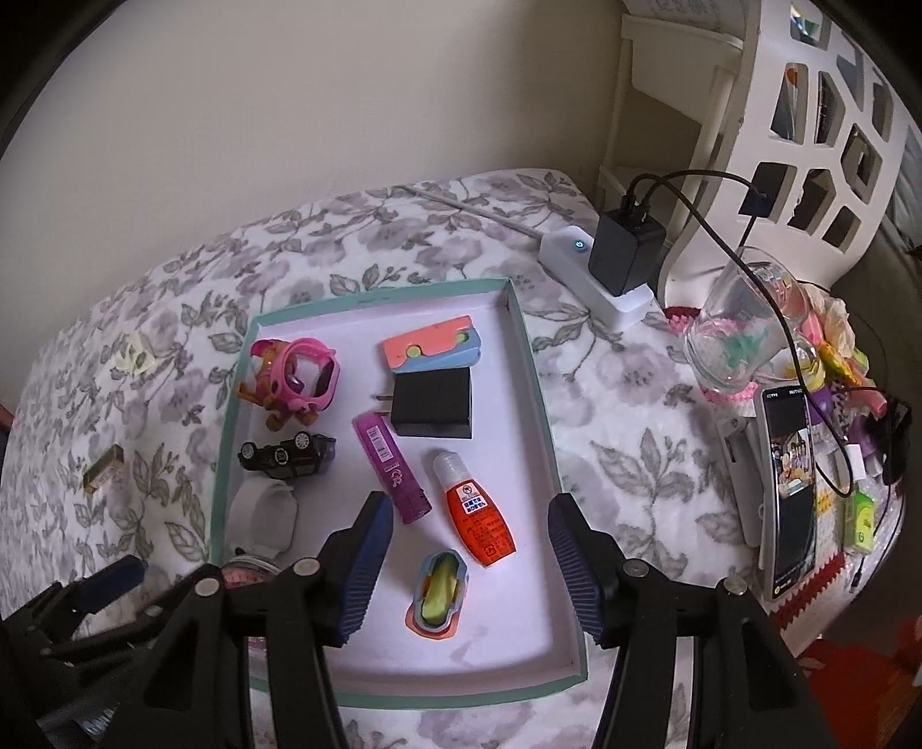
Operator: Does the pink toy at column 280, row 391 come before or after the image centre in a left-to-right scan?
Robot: Before
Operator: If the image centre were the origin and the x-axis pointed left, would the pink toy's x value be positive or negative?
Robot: Positive
